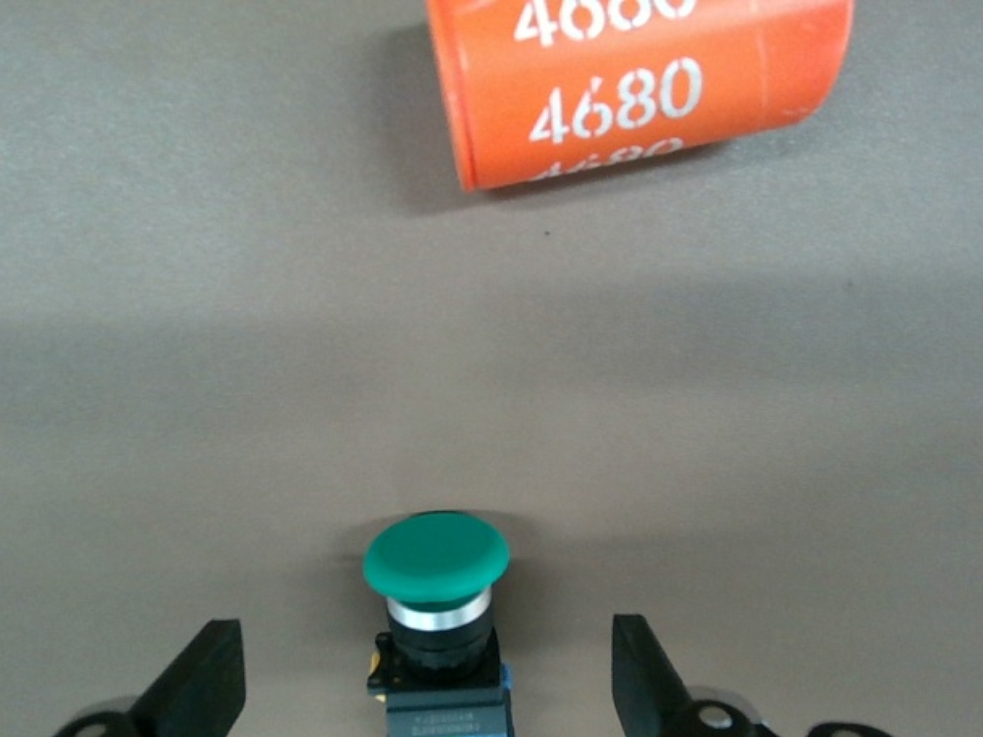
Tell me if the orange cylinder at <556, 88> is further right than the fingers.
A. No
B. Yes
B

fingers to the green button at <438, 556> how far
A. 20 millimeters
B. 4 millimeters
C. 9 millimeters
A

